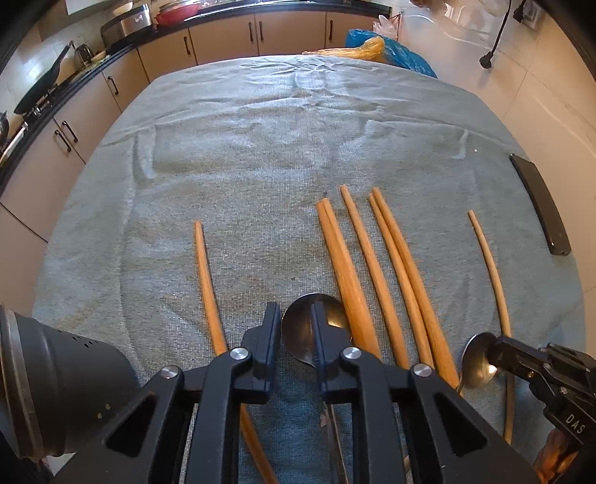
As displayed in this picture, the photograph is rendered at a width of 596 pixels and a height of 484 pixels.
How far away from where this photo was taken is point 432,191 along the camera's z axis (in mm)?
173

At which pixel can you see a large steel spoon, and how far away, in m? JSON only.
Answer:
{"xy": [301, 334], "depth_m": 0.114}

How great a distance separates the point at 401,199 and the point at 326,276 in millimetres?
88

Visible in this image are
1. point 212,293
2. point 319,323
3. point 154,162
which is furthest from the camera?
point 154,162

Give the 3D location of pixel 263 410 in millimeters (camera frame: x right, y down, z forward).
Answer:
(-19, 93, 101)

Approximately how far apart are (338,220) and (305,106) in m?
0.154

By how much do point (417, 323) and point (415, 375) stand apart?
6.9 cm

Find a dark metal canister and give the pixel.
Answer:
[43, 388]

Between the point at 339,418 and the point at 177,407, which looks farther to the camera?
the point at 339,418

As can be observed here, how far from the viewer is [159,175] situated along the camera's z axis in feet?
0.585

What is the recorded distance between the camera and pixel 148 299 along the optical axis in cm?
12.7

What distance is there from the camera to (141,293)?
0.129 meters

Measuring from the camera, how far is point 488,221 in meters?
0.162

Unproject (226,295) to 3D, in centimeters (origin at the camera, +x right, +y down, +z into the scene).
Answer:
(-4.3, 3.2, 13.1)

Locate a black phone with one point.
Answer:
[540, 202]

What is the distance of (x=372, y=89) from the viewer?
0.842 ft

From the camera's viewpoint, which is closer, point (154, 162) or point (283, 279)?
point (283, 279)

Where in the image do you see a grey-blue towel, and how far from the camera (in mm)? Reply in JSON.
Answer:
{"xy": [279, 148], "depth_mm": 190}

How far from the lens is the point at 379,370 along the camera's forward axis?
6.7 centimetres

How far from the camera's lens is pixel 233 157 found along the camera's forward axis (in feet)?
0.607

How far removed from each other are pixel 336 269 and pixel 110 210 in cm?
20.6
